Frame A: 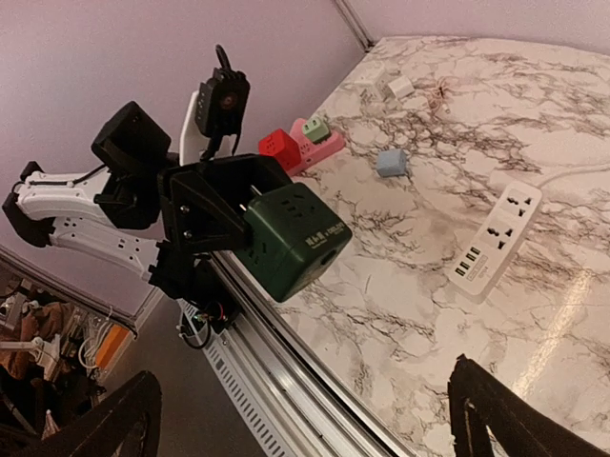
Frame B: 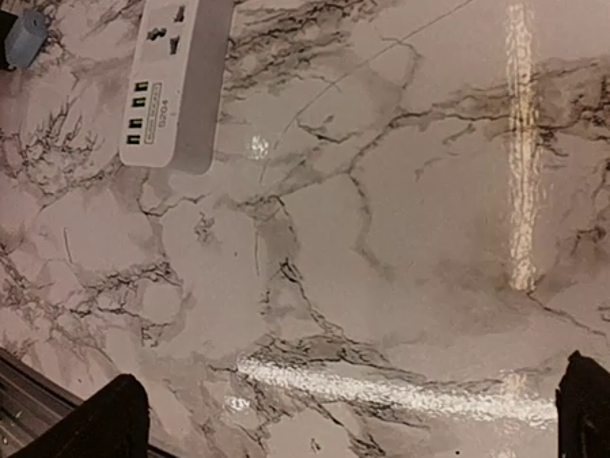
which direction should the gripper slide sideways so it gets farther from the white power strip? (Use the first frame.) Left.
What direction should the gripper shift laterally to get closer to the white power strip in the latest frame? Left.
